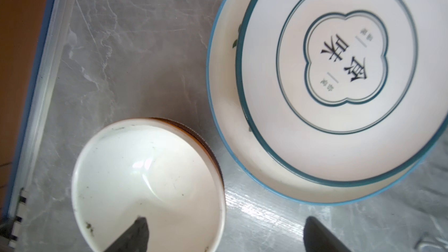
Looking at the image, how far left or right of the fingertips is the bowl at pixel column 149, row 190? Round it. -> 3 inches to the left
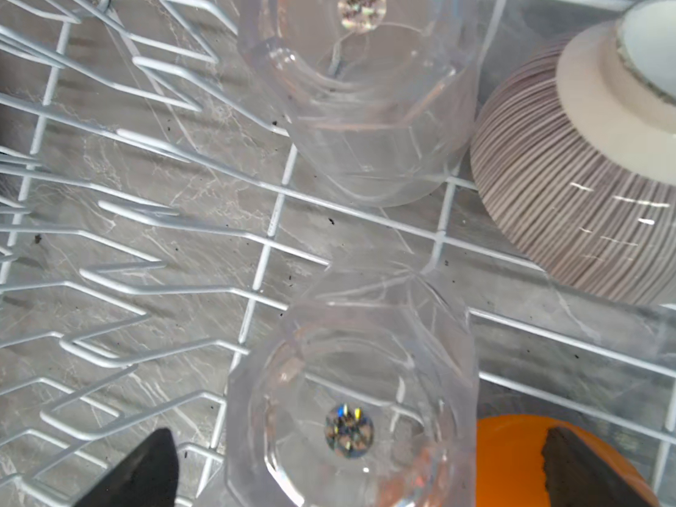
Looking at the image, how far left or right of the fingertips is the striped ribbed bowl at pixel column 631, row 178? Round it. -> 3 inches to the right
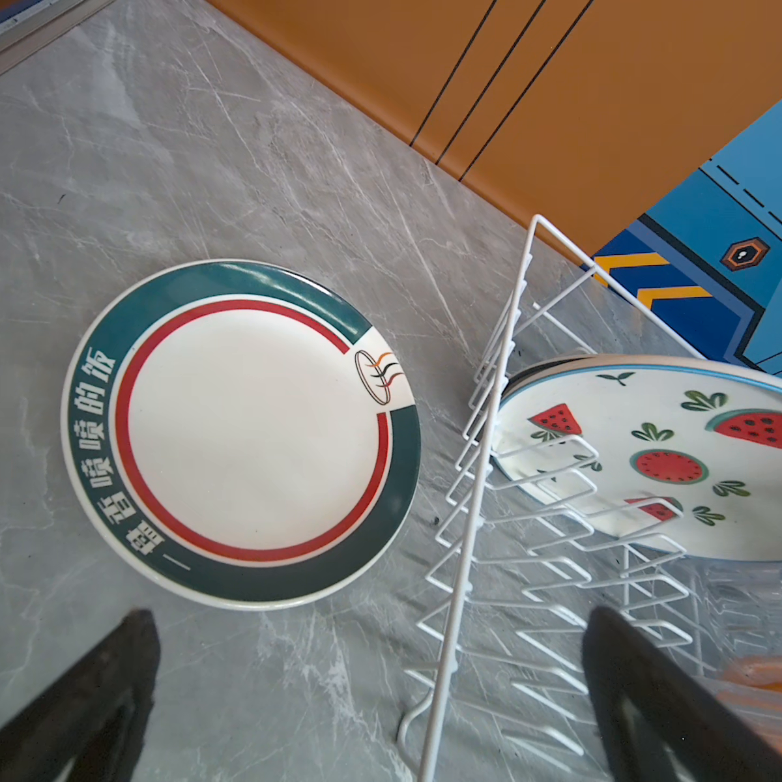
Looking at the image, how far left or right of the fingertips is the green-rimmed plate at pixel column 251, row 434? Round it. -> 3 inches to the left
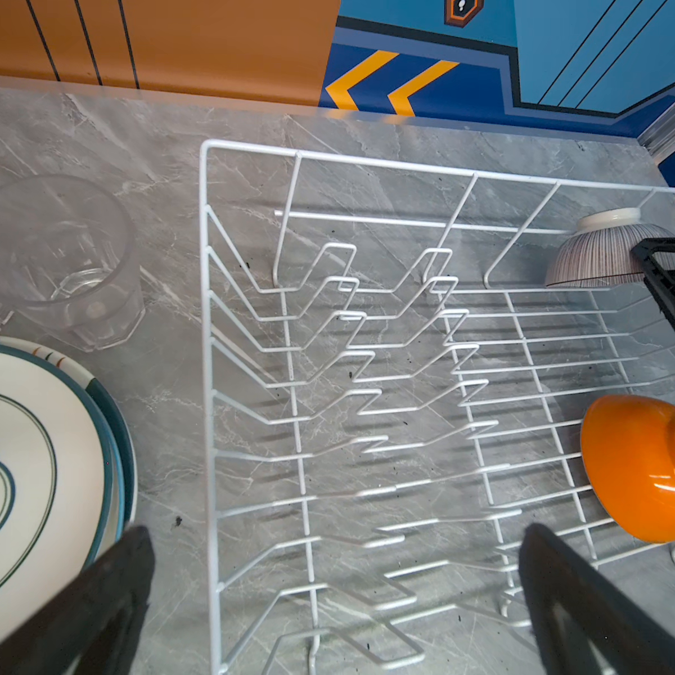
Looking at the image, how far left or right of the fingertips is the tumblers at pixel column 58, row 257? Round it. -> 9 inches to the left
